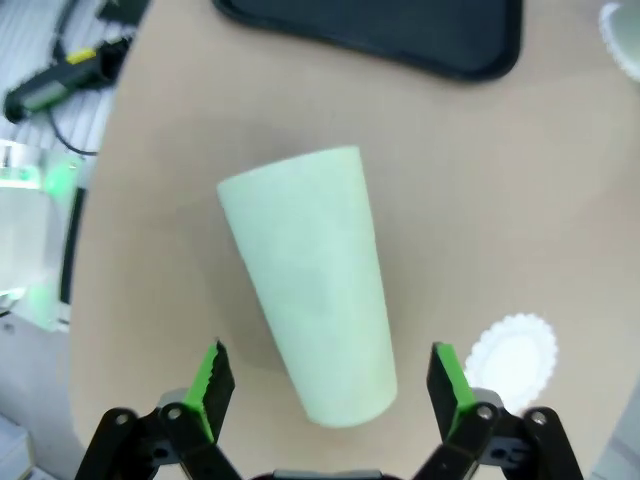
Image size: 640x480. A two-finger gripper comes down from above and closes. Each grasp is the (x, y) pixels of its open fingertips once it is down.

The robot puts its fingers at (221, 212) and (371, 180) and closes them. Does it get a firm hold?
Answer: No

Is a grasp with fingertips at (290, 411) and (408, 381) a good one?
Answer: No

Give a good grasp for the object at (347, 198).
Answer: [[251, 320], [399, 282]]

